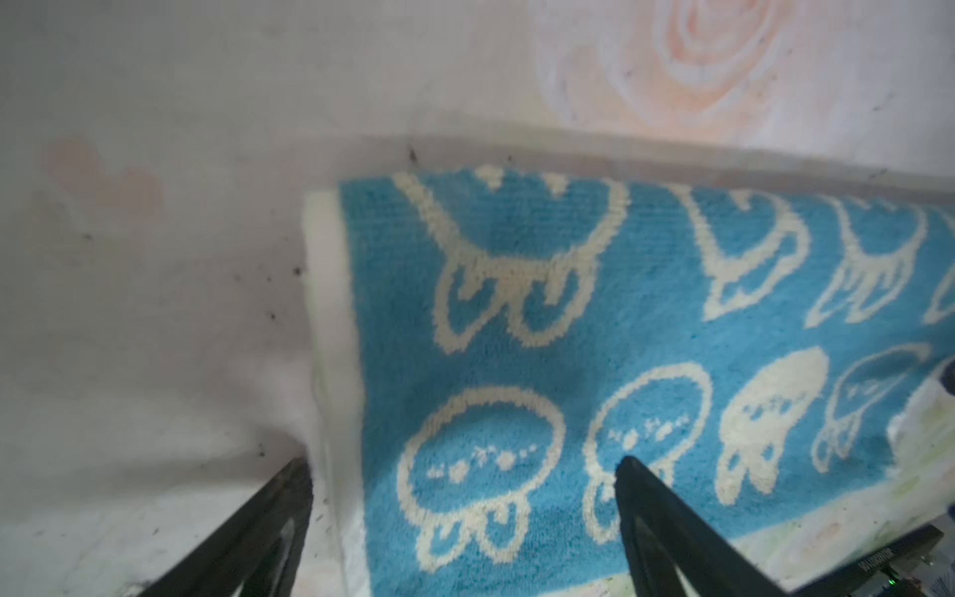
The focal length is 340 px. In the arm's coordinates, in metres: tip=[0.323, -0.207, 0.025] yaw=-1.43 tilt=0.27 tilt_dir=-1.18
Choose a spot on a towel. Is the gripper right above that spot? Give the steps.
Towel: pixel (552, 324)
Spot straight below the gripper: (463, 481)
Gap right in the image ≈ 0.021 m
Gap up in the image ≈ 0.044 m
Image right, in the arm's axes = (cos(yaw), sin(yaw)) = (cos(-1.43), sin(-1.43)) = (0.140, -0.990)
Image up, in the arm's axes = (-sin(yaw), cos(yaw)) = (0.990, 0.140)
Move = gap right × image right + gap up × image up = 0.021 × (0.140, -0.990) + 0.044 × (0.990, 0.140) = (0.046, -0.015) m
New position = tip + move = (0.323, -0.207) + (0.046, -0.015) = (0.369, -0.222) m
Length of the move = √(0.046² + (-0.015)²) = 0.048 m
Lined up (within 0.02 m)? 0.048 ≥ 0.02, so no
